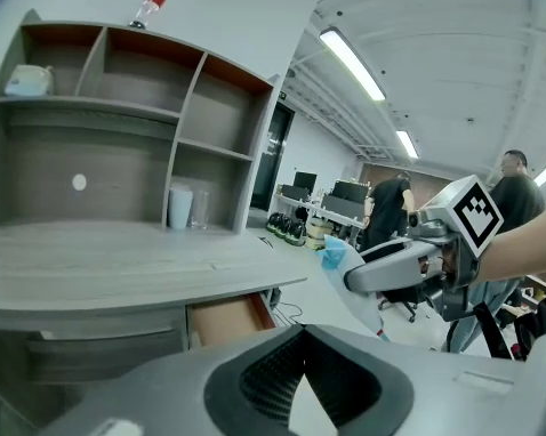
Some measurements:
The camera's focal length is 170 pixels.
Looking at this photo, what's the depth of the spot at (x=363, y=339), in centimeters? 6.8 centimeters
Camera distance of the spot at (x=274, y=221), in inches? 136.4 inches
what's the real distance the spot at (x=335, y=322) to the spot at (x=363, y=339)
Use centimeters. 144.1 centimeters
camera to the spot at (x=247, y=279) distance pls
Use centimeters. 36.2 centimeters
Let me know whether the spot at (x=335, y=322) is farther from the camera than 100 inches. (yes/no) no
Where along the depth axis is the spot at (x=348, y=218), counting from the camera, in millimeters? 2413 millimeters
